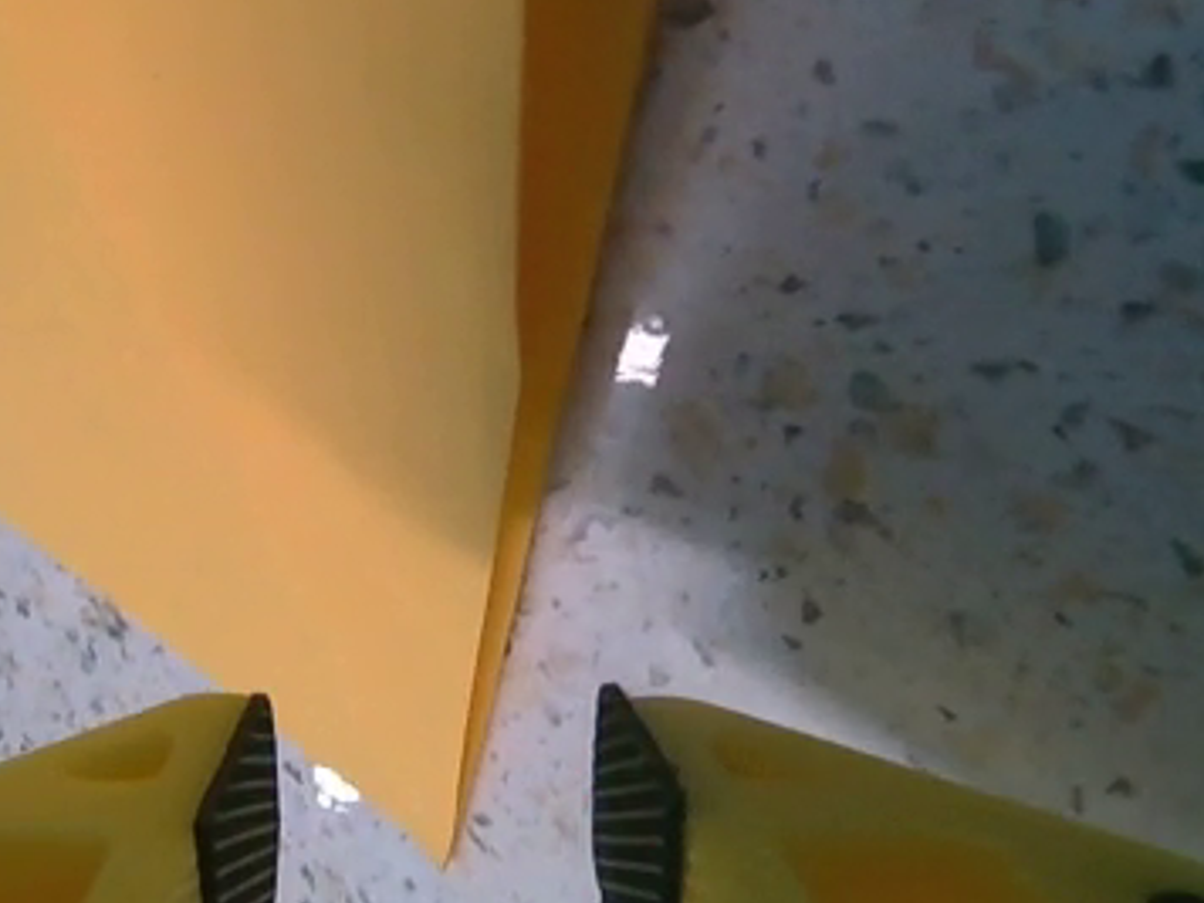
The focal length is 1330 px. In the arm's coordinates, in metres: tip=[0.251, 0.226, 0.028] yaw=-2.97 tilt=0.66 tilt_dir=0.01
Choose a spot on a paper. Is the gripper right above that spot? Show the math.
Paper: at (214, 221)
Going straight down, the gripper lands at: (597, 611)
Error right in the picture ≈ -0.040 m
Error up in the picture ≈ 0.026 m
Picture right, in the arm's axes = (cos(yaw), sin(yaw)) = (cos(-2.97), sin(-2.97)) = (-0.985, -0.171)
Picture up, in the arm's axes = (-sin(yaw), cos(yaw)) = (0.171, -0.985)
Move = error right × picture right + error up × picture up = -0.040 × (-0.985, -0.171) + 0.026 × (0.171, -0.985) = (0.044, -0.019) m
New position = tip + move = (0.251, 0.226) + (0.044, -0.019) = (0.295, 0.207) m
Distance to move = √(0.044² + (-0.019)²) = 0.048 m
Lined up (within 0.02 m)? 0.048 ≥ 0.02, so no
